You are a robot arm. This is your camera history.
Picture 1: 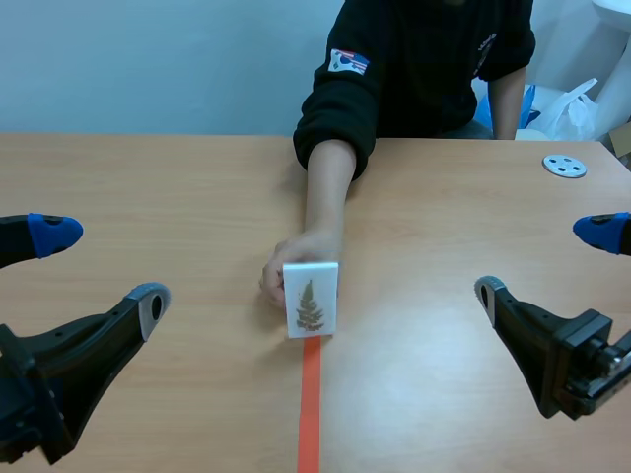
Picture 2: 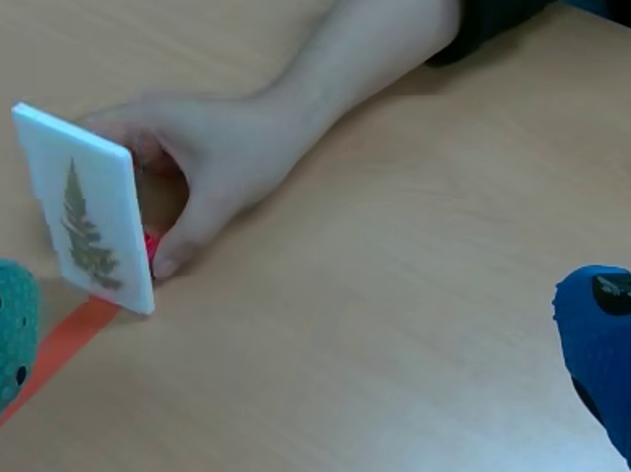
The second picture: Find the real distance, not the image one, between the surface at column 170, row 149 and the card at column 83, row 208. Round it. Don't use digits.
Seven centimetres.
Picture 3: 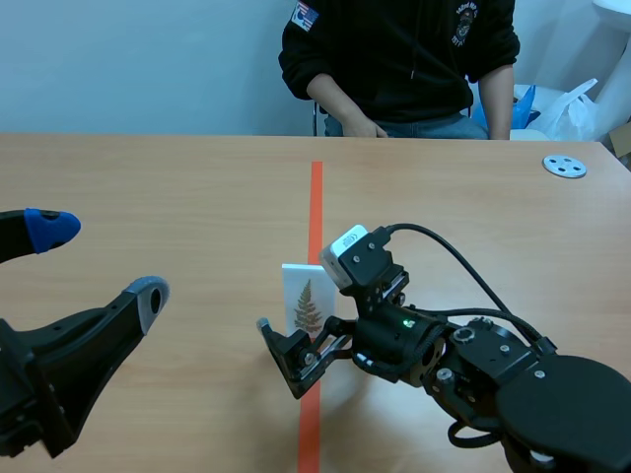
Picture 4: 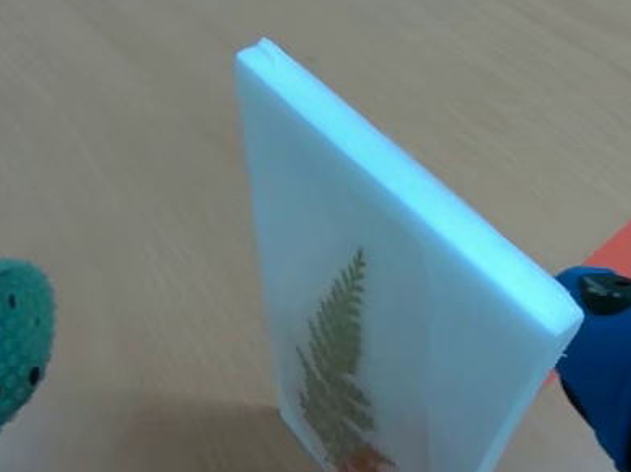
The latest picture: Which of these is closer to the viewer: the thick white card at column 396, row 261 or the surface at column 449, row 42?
The thick white card at column 396, row 261.
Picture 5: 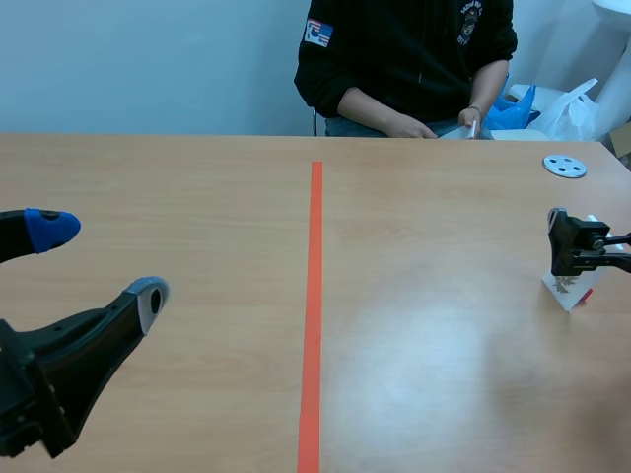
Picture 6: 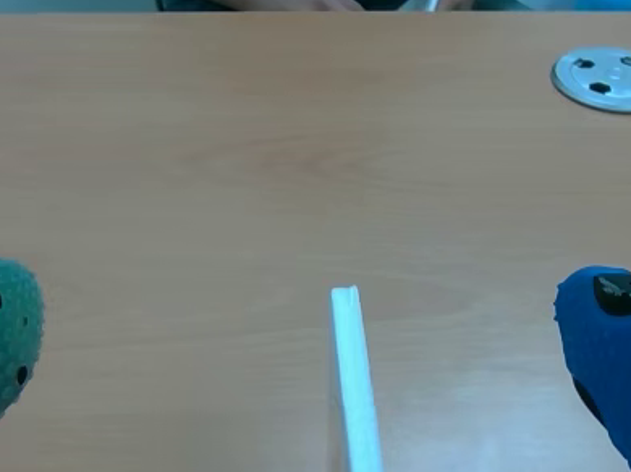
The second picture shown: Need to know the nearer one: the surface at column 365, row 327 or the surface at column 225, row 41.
The surface at column 365, row 327.
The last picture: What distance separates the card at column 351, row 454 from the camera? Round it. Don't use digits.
Eleven centimetres.
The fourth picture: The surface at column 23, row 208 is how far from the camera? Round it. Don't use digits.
Twenty-three centimetres.
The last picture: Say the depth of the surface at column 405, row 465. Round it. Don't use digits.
Twenty-two centimetres.
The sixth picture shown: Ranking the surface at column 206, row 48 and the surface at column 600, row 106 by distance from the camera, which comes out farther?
The surface at column 206, row 48.
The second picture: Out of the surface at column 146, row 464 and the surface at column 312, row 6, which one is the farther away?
The surface at column 312, row 6.
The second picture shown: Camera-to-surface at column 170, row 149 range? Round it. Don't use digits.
Thirty-six centimetres.
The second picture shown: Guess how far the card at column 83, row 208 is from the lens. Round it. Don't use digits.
Thirty-one centimetres.
